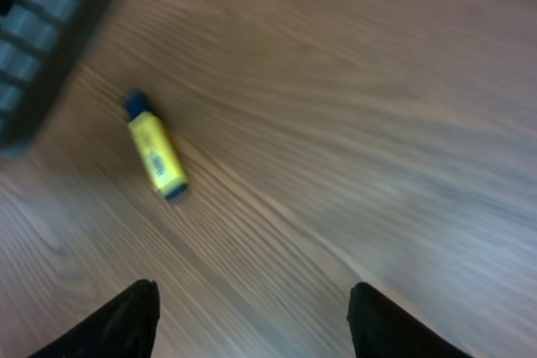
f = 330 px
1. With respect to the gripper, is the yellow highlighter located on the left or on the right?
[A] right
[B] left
B
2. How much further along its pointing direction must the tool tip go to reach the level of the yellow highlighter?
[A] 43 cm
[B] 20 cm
B
